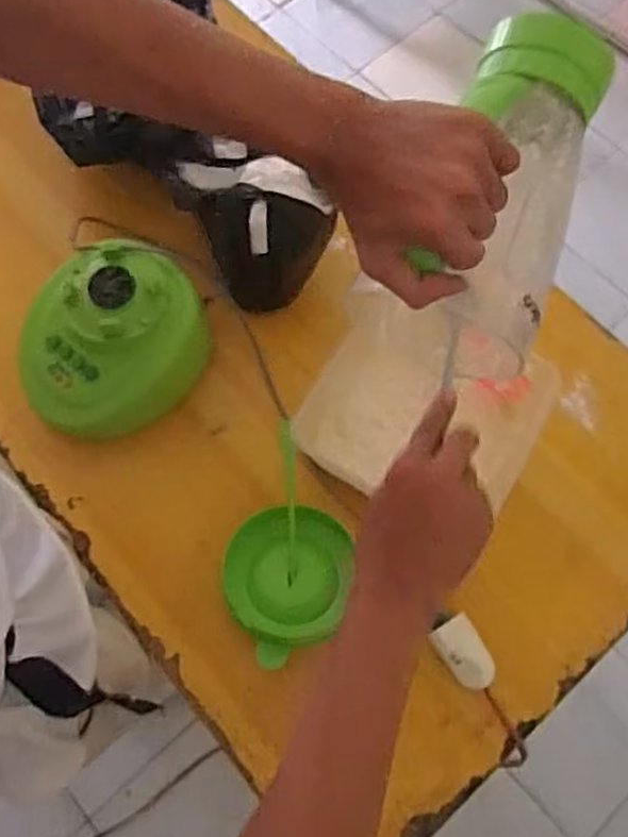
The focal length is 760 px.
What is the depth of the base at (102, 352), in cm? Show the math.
Edge pixels: (110, 238), (110, 440)
Actual size ≈ 20.4 cm
Size in pixels = 440 - 238 = 202 px
Distance from the camera = focal length × actual size / size in pixels = 760 × 20.4 / 202 = 76.8 cm
